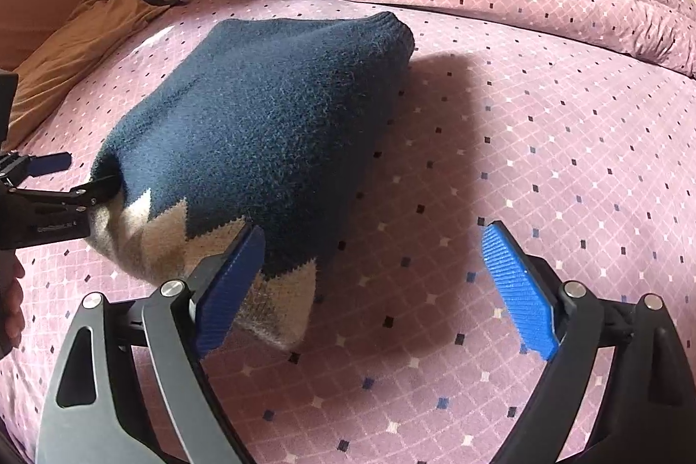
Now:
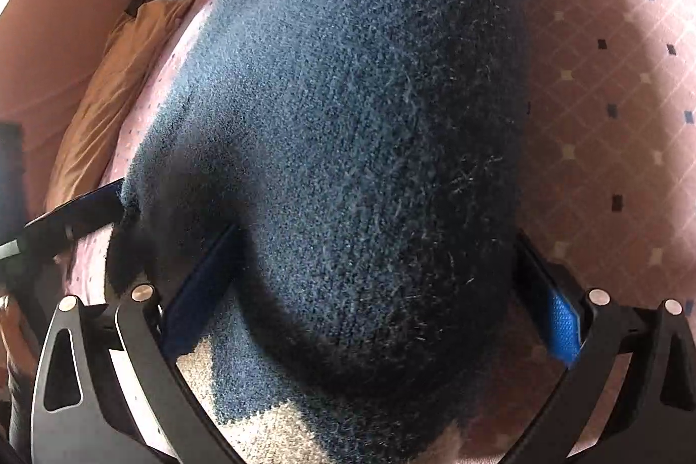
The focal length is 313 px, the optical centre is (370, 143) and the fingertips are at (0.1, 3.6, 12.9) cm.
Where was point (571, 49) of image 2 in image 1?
[417, 129]
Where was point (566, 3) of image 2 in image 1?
[426, 103]
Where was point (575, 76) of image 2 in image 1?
[414, 144]
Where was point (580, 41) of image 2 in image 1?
[425, 126]
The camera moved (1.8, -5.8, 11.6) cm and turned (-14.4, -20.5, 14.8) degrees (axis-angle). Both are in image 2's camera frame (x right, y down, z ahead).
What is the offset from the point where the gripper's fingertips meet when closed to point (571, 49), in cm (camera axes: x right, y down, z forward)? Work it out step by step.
In image 1: (417, 129)
Lens distortion: too large to triangulate
Estimated depth ≈ 15.3 cm
Right of the camera ≈ 12.1 cm
Down from the camera ≈ -5.6 cm
From the fingertips = (right, down, depth) - fingertips = (12.1, -5.6, 15.3) - (0.1, 3.6, 12.9) = (12.0, -9.2, 2.4) cm
Between the fingers? no
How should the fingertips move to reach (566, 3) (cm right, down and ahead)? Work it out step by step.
In image 1: (426, 103)
Lens distortion: too large to triangulate
Estimated depth ≈ 16.6 cm
Right of the camera ≈ 13.4 cm
Down from the camera ≈ -9.5 cm
From the fingertips = (right, down, depth) - fingertips = (13.4, -9.5, 16.6) - (0.1, 3.6, 12.9) = (13.3, -13.1, 3.7) cm
Between the fingers? no
